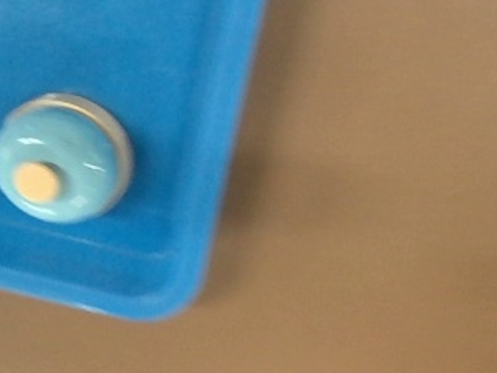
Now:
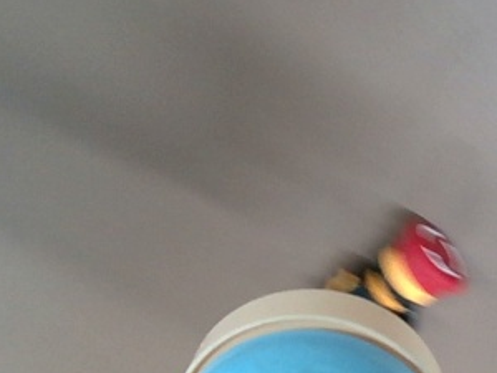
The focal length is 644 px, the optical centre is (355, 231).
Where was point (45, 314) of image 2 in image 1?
[483, 343]
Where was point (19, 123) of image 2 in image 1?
[453, 172]
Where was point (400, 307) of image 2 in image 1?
out of view
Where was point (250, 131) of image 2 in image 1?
out of view
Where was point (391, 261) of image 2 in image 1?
out of view
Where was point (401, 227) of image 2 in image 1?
out of view
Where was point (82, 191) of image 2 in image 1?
out of view
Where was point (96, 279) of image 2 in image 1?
out of view
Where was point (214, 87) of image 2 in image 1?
out of view
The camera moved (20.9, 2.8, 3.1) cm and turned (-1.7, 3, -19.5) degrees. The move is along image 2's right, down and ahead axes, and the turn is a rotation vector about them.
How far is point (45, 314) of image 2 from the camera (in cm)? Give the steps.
Same point in image 1: (483, 343)
Lens distortion: small
With the camera's turn undone = (483, 343) rotated by (1.7, -3, 19.5) degrees = (408, 353)
Disparity in x = 408 - 45 = 363 px
Pixels from centre = 408 - 355 = 53 px
Depth = (focal length × move right - pixels from centre × move ahead) / disparity = (644 × 20.9 - 53 × 3.1) / 363 = (13459.6 - 164.3) / 363 = 13295.3 / 363 = 36.6 cm
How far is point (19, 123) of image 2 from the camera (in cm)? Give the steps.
Same point in image 1: (453, 172)
Lens distortion: small
With the camera's turn undone = (453, 172) rotated by (1.7, -3, 19.5) degrees = (437, 184)
Disparity in x = 437 - 19 = 418 px
Pixels from centre = 437 - 355 = 82 px
Depth = (focal length × move right - pixels from centre × move ahead) / disparity = (644 × 20.9 - 82 × 3.1) / 418 = (13459.6 - 254.2) / 418 = 13205.4 / 418 = 31.6 cm
